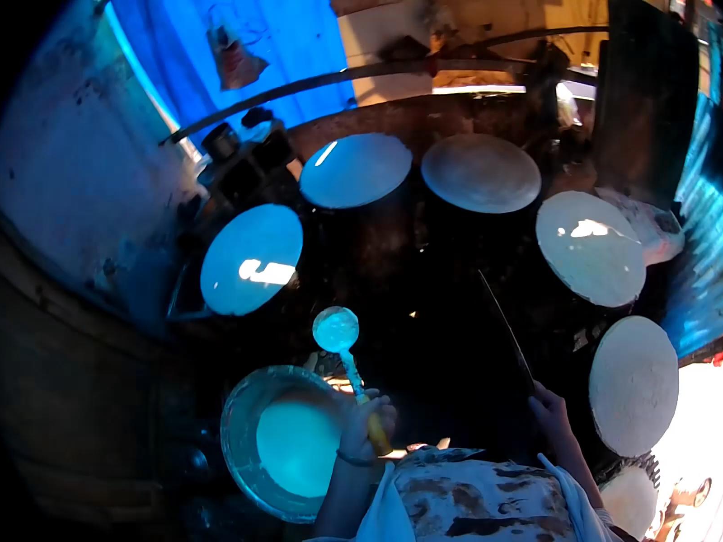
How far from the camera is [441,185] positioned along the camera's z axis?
742mm

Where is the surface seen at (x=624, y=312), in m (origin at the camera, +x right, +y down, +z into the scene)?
(0.738, 0.113, 0.509)

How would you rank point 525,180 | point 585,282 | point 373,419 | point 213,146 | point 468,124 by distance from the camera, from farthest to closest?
1. point 468,124
2. point 213,146
3. point 525,180
4. point 585,282
5. point 373,419

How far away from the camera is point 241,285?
0.722 m

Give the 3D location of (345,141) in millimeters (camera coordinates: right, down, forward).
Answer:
(-69, -479, 952)

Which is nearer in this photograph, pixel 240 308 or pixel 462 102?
pixel 240 308

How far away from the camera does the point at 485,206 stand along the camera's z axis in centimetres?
67.2

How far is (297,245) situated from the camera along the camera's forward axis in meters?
0.752

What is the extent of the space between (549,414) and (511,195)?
22.71 inches

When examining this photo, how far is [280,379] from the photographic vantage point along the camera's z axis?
78.1 cm

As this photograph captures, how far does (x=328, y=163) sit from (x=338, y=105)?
0.365 meters

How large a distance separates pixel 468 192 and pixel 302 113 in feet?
2.810

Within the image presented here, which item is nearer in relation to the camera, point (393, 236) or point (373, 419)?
point (373, 419)

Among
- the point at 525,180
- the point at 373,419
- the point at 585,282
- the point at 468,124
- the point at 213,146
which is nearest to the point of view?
the point at 373,419

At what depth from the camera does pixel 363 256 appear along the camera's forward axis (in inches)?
40.43

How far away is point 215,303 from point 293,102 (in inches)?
34.60

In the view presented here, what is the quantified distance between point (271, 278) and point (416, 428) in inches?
39.89

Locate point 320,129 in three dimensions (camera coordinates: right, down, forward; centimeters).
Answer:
(-19.9, -64.1, 113.3)

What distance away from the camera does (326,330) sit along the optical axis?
590 millimetres

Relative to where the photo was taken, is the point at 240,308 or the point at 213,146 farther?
the point at 213,146

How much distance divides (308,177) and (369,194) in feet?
0.848

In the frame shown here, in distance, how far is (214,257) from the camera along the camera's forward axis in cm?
79.9

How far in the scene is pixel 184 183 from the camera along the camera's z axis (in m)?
1.194
